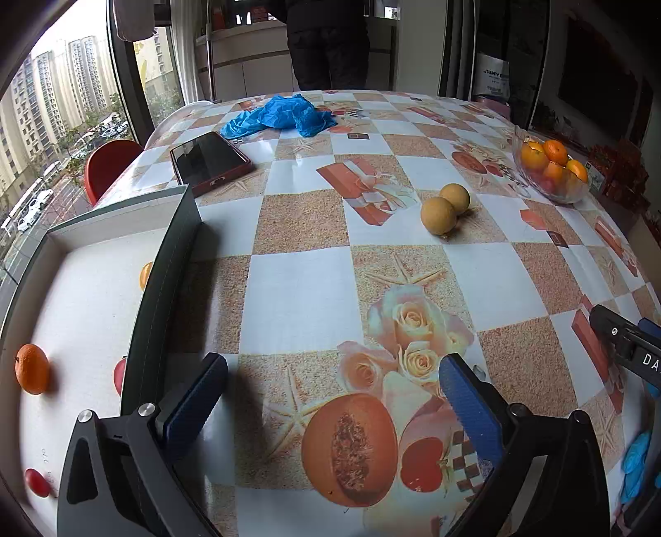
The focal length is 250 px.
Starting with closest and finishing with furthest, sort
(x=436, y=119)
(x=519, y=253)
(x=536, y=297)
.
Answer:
1. (x=536, y=297)
2. (x=519, y=253)
3. (x=436, y=119)

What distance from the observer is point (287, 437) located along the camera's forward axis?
9.5 centimetres

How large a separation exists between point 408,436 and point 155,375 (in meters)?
0.12

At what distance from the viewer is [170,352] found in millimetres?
116

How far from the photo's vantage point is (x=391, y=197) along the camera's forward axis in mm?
191

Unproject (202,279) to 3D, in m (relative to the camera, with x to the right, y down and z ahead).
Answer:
(-0.083, -0.002, 0.146)

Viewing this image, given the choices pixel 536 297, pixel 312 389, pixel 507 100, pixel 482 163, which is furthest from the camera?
pixel 507 100

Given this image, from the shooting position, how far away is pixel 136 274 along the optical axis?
0.473 feet

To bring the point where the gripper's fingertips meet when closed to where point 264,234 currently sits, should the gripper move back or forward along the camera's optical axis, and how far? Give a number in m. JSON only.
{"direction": "forward", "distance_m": 0.037}

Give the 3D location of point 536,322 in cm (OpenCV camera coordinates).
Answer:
(12.8, 2.5, 12.2)

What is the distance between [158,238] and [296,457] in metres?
0.18

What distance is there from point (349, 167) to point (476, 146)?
0.21 meters

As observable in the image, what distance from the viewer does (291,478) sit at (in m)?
0.08

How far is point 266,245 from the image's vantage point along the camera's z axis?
16.2 centimetres

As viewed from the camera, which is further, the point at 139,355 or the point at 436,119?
the point at 436,119

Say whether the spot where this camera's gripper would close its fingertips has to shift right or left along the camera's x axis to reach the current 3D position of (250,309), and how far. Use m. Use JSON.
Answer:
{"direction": "left", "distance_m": 0.045}

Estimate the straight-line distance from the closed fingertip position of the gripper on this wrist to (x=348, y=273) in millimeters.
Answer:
44

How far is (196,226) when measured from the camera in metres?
0.17

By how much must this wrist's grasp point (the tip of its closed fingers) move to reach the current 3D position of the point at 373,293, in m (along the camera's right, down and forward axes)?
(0.022, -0.029, 0.007)

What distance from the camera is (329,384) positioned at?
0.11m

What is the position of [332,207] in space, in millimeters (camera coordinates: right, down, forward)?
(-1, -56, 183)

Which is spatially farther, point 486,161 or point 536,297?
point 486,161

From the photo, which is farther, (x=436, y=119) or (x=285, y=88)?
(x=285, y=88)

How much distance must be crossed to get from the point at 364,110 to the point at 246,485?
1.531 feet

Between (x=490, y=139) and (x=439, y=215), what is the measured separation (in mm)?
304

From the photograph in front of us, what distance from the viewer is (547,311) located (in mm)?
126

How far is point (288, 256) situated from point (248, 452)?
113 mm
